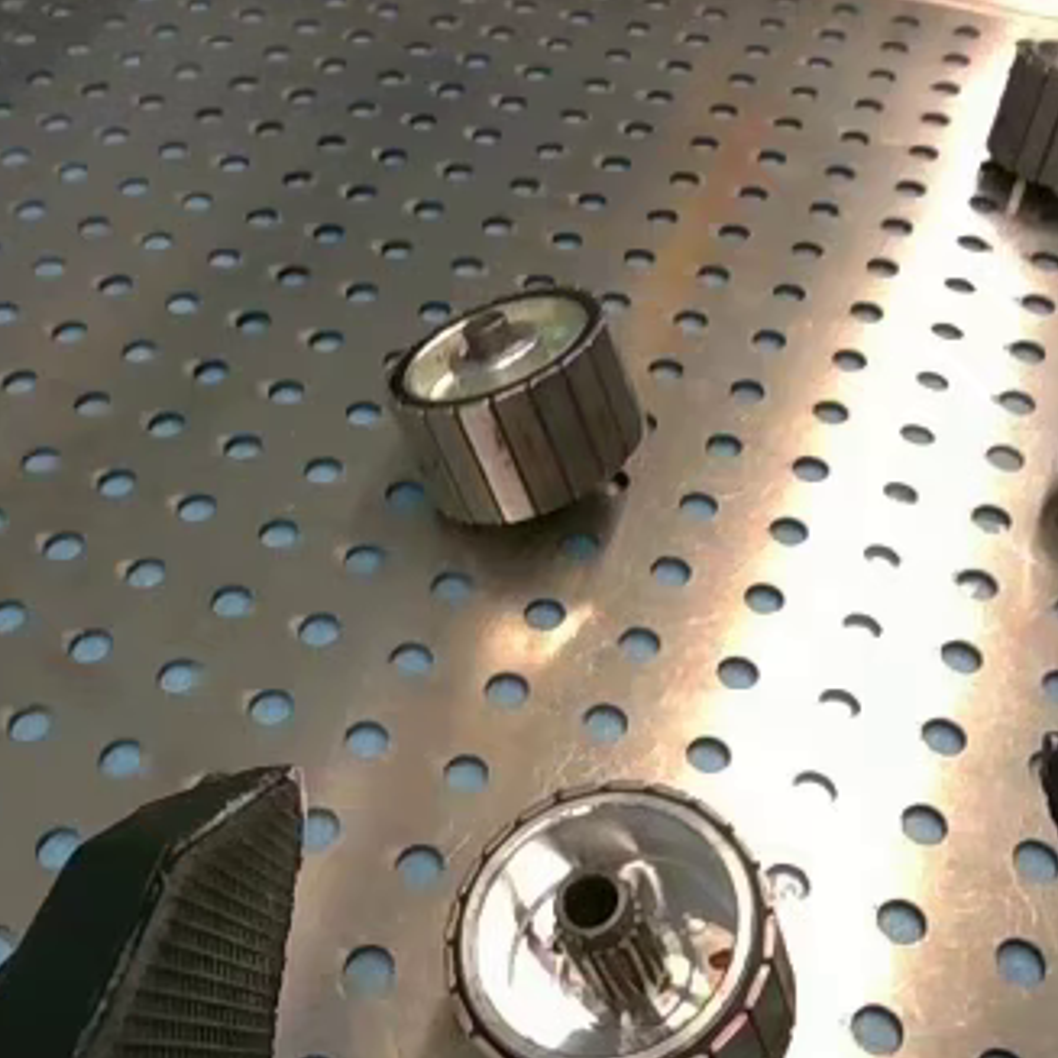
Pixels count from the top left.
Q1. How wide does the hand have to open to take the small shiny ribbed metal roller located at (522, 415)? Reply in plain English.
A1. The small shiny ribbed metal roller located at (522, 415) has a width of 3.3 centimeters.

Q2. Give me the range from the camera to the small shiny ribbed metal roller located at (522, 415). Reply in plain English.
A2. In camera coordinates, the small shiny ribbed metal roller located at (522, 415) has a depth of 18.3 centimeters.

